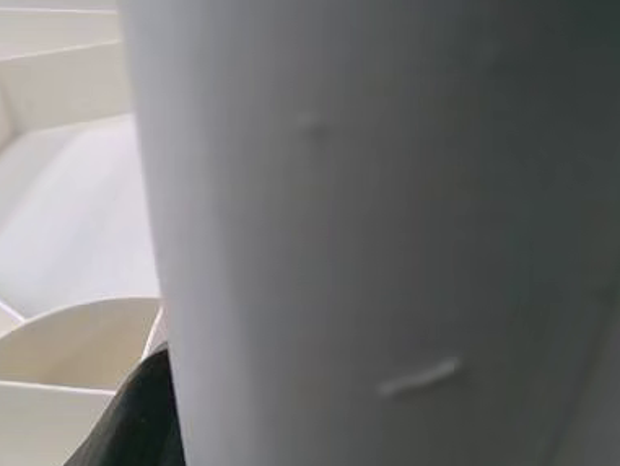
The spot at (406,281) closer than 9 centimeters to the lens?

yes

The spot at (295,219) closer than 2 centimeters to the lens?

no

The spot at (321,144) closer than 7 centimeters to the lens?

yes

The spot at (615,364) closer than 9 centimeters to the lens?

yes

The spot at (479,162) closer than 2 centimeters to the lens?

no

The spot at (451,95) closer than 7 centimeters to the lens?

yes

